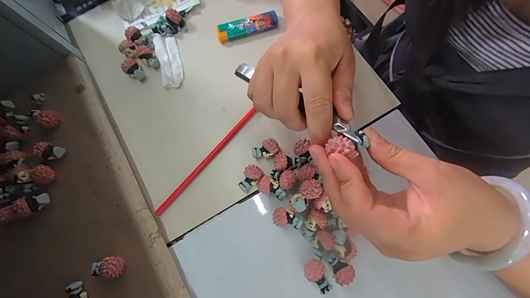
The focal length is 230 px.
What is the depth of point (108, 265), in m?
0.207
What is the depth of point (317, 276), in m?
0.208
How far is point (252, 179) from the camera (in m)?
0.232
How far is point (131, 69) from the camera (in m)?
0.275
